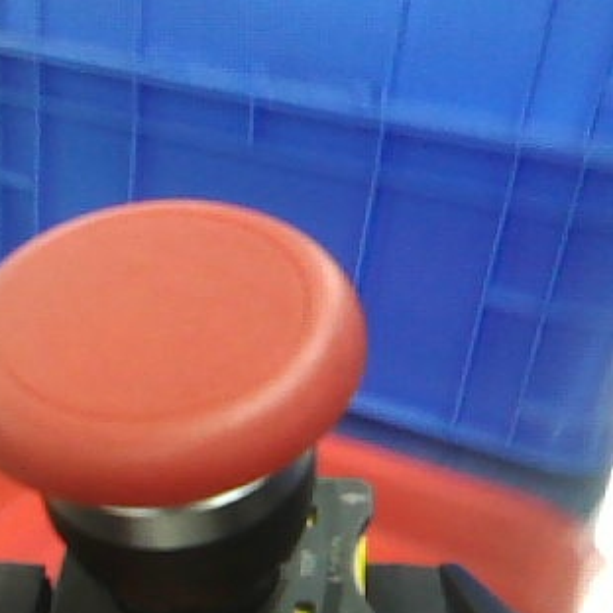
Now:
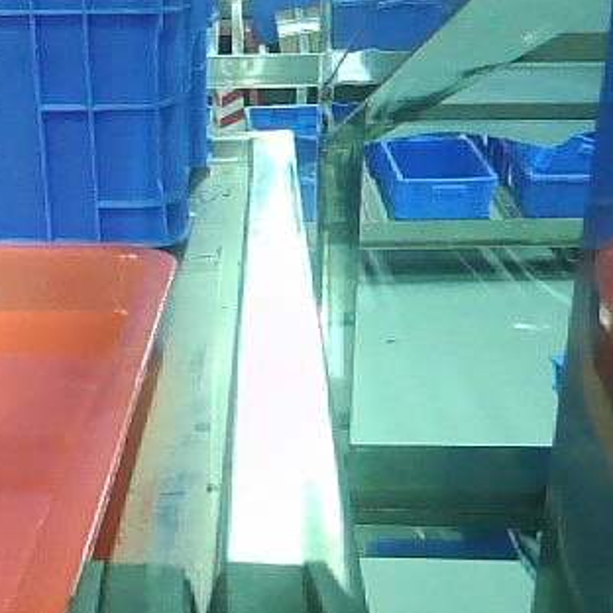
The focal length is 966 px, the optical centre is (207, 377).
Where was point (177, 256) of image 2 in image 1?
[600, 498]
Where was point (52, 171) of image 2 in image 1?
[476, 364]
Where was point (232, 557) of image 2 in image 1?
out of view
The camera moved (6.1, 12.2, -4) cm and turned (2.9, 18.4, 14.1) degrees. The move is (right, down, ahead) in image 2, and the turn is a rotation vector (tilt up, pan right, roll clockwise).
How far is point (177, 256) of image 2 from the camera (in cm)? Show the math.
In image 1: (600, 498)
Lens distortion: small
Without the rotation = (600, 498) rotated by (-2.9, -18.4, -14.1) degrees = (296, 481)
Shift in y = 481 - 256 = 225 px
Pixels from centre = 481 - 377 = 104 px
Depth = (focal length * move down - pixels from centre * move ahead) / shift = (966 * 12.2 - 104 * (-4)) / 225 = (11785.2 - (-416)) / 225 = 12201.2 / 225 = 54.2 cm
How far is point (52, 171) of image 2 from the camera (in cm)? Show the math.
In image 1: (476, 364)
Lens distortion: small
Without the rotation = (476, 364) rotated by (-2.9, -18.4, -14.1) degrees = (157, 387)
Shift in y = 387 - 171 = 216 px
Pixels from centre = 387 - 377 = 10 px
Depth = (focal length * move down - pixels from centre * move ahead) / shift = (966 * 12.2 - 10 * (-4)) / 216 = (11785.2 - (-40)) / 216 = 11825.2 / 216 = 54.7 cm
